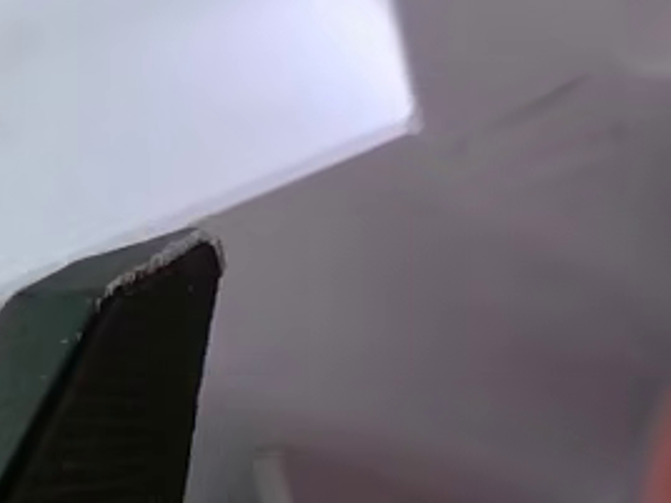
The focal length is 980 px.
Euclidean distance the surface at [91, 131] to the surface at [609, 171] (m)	0.102
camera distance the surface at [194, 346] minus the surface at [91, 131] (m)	-0.109
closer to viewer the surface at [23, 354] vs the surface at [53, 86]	surface at [23, 354]
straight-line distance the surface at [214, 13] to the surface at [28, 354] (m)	0.174
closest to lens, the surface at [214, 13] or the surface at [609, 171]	surface at [609, 171]
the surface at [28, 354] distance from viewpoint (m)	0.072
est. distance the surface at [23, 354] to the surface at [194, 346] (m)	0.023
